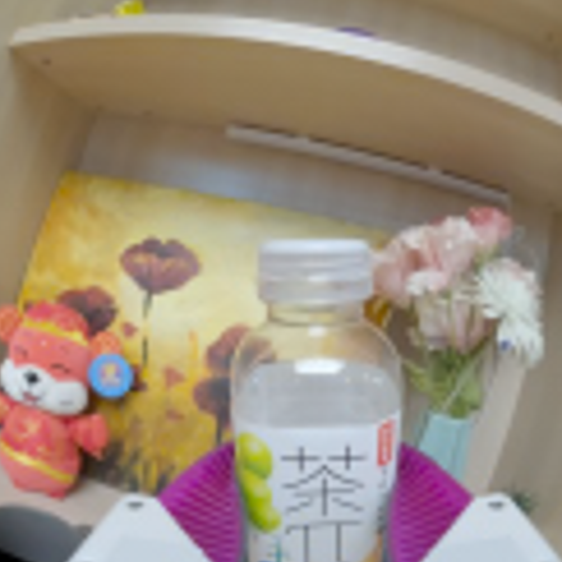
**From where this photo was taken, how far away is the surface at (324, 126)?**
Approximately 46.9 cm.

**From where this photo was taken, how far away is the surface at (333, 126)?**
Approximately 46.3 cm.

**From where this photo was taken, how far away is the surface at (71, 108)?**
Approximately 49.9 cm.

